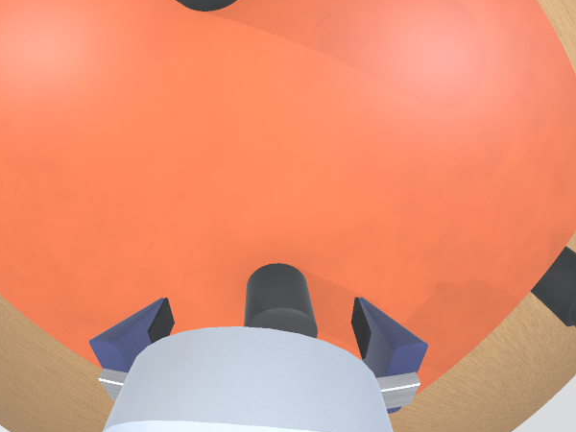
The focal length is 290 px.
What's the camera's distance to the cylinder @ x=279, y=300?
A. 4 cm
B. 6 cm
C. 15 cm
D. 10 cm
C
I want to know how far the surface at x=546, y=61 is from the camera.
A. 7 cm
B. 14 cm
B
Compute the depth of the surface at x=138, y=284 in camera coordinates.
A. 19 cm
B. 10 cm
A
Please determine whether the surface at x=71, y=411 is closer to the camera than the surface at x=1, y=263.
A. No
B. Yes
A
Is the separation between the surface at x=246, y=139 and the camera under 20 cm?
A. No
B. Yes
B
